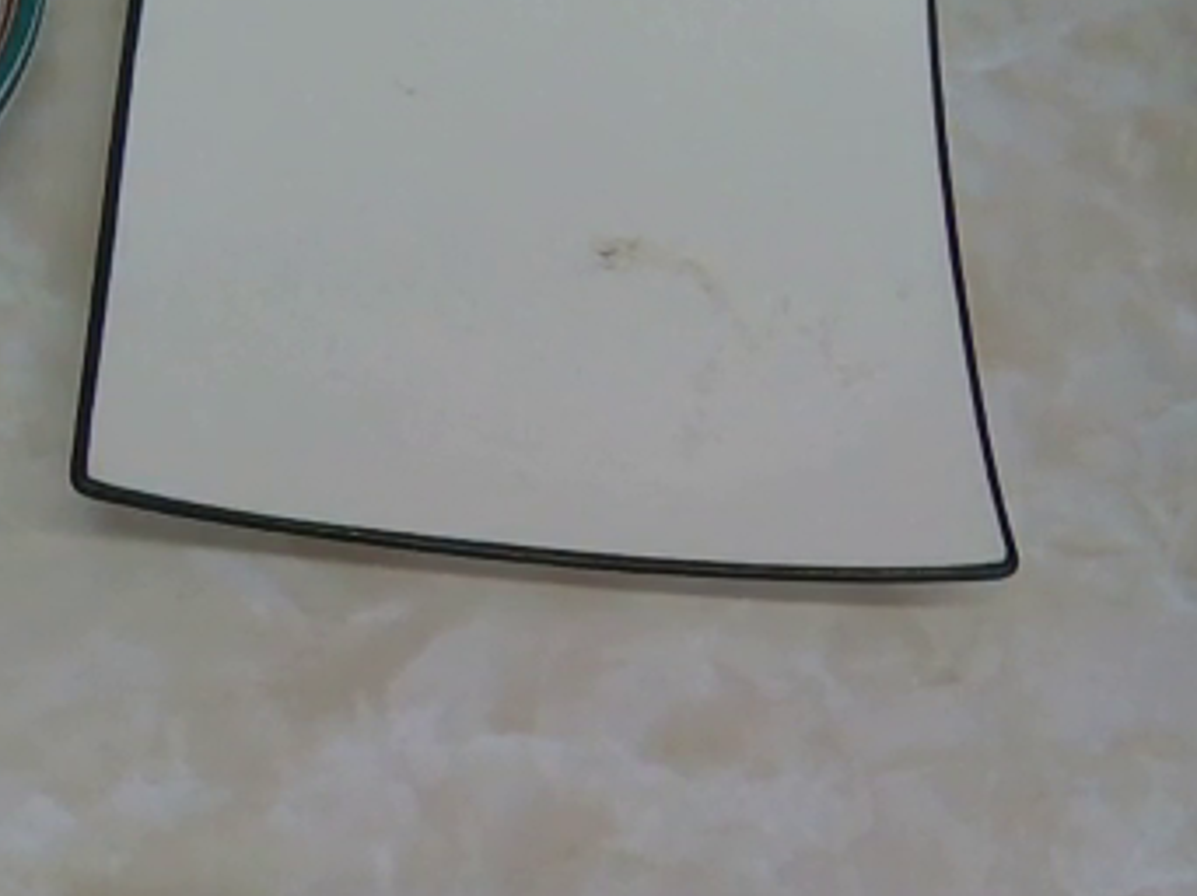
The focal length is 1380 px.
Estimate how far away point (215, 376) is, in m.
0.322
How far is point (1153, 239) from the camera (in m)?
0.399
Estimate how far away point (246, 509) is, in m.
0.312
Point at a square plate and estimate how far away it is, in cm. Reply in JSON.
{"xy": [533, 239], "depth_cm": 35.3}
